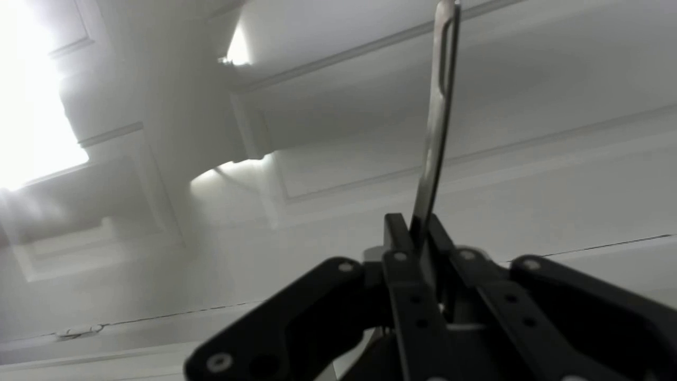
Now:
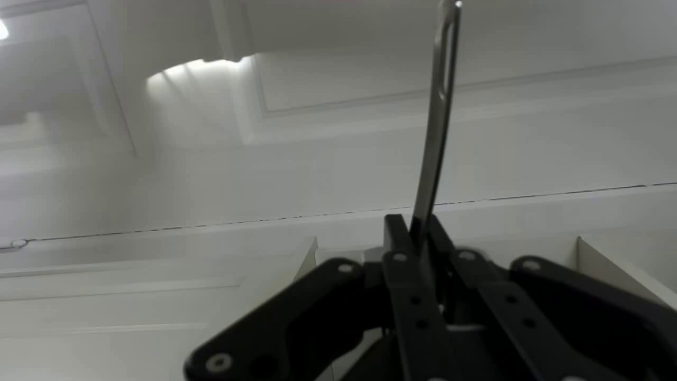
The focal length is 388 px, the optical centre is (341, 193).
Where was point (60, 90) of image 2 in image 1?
[125, 197]
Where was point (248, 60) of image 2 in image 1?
[269, 157]
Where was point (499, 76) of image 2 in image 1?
[494, 145]
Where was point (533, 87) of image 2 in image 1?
[530, 150]
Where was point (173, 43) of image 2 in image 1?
[208, 150]
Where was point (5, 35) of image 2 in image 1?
[86, 159]
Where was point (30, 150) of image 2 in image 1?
[104, 247]
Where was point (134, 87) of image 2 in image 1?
[180, 189]
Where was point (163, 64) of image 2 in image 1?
[201, 168]
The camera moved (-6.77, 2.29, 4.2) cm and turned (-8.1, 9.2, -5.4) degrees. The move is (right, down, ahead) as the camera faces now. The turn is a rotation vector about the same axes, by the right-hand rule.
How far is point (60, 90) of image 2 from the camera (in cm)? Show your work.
In image 1: (125, 197)
Lens distortion: small
Without the rotation = (125, 197) rotated by (8.1, -9.2, 5.4) degrees = (34, 113)
Parallax in x = 34 - 60 = -26 px
Pixels from centre = 34 - 341 = -307 px
Depth = (focal length * move right - pixels from centre * move ahead) / parallax = (388 * (-6.77) - (-307) * 4.2) / (-26) = (-2626.76 - (-1289.4)) / (-26) = -1337.36 / (-26) = 51.4 cm
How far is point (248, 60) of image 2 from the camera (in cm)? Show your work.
In image 1: (269, 157)
Lens distortion: small
Without the rotation = (269, 157) rotated by (8.1, -9.2, 5.4) degrees = (206, 87)
Parallax in x = 206 - 248 = -42 px
Pixels from centre = 206 - 341 = -135 px
Depth = (focal length * move right - pixels from centre * move ahead) / parallax = (388 * (-6.77) - (-135) * 4.2) / (-42) = (-2626.76 - (-567)) / (-42) = -2059.76 / (-42) = 49.0 cm
